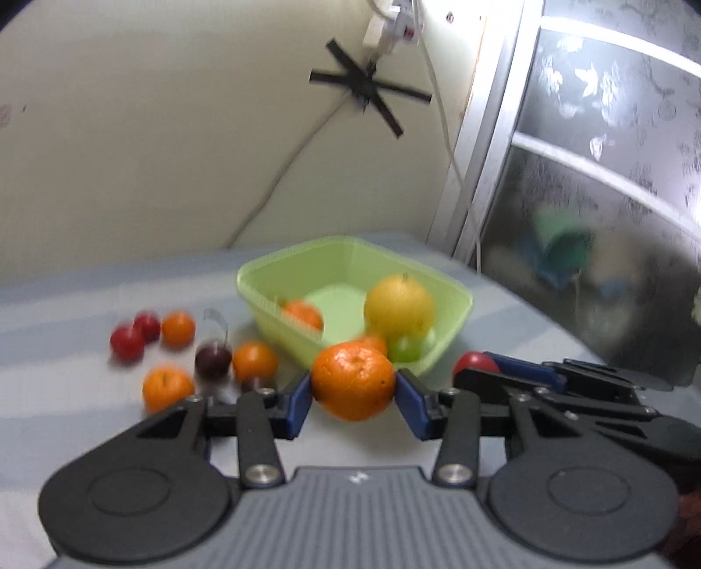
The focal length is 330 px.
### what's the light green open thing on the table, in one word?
bowl

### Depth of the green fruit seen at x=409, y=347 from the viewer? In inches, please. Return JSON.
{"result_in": 10.3}

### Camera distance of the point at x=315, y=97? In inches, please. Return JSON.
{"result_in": 14.8}

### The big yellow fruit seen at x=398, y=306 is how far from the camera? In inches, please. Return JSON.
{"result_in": 10.5}

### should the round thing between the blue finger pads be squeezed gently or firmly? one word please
gently

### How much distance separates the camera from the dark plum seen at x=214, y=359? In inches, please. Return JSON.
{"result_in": 8.2}

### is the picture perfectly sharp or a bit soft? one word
soft

